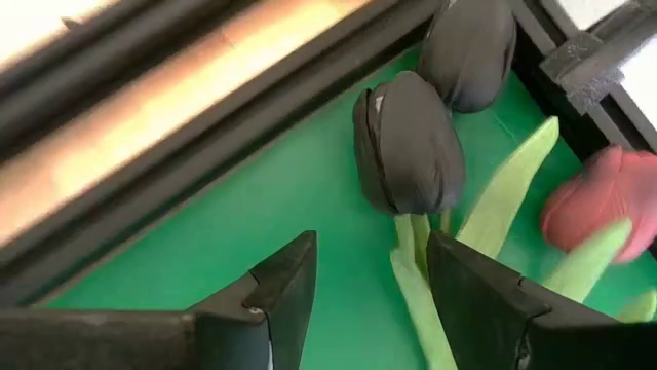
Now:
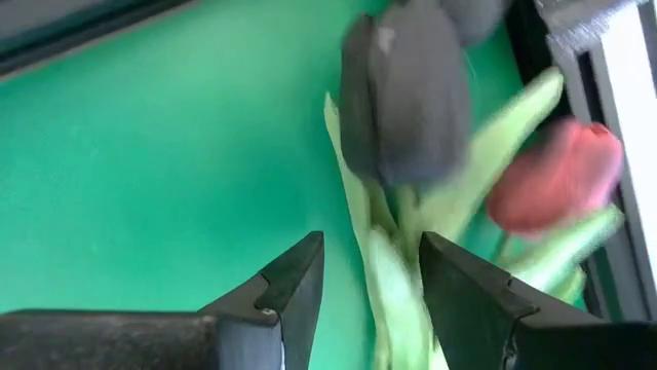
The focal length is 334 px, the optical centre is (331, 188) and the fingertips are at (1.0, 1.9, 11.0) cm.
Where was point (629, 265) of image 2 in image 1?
out of view
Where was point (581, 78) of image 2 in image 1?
[612, 119]
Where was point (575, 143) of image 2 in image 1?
[618, 167]
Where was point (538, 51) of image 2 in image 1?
[565, 108]
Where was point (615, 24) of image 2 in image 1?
[628, 69]
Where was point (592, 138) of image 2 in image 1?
[637, 161]
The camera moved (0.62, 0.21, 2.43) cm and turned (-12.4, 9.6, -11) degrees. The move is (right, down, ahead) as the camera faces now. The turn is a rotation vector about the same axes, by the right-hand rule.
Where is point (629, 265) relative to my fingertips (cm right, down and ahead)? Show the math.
Match in image 1: out of view, so can't triangulate
Estimated depth ≈ 14.1 cm
Right of the camera ≈ 12.8 cm
Down from the camera ≈ 3.3 cm
From the fingertips = (right, down, depth) − fingertips = (12.8, 3.3, 14.1) − (1.0, 1.9, 11.0) = (11.8, 1.4, 3.1) cm
Would the fingertips close on that exact spot? no
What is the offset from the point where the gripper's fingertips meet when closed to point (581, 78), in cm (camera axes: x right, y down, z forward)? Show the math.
Match in image 1: (612, 119)
Lens distortion: small
Without the rotation = (612, 119) rotated by (12.4, -9.6, 11) degrees = (552, 100)
Shift in x = 552 − 581 = -29 px
Pixels from centre = 552 − 331 = 221 px
Depth = (focal length × move right − pixels from centre × move ahead) / shift = (334 × 0.62 − 221 × 2.43) / (-29) = (207.08 − 537.03) / (-29) = -329.95 / (-29) = 11.4 cm
Right of the camera ≈ 8.7 cm
Down from the camera ≈ -3.8 cm
From the fingertips = (right, down, depth) − fingertips = (8.7, -3.8, 11.4) − (1.0, 1.9, 11.0) = (7.7, -5.7, 0.4) cm
Would the fingertips close on that exact spot? no
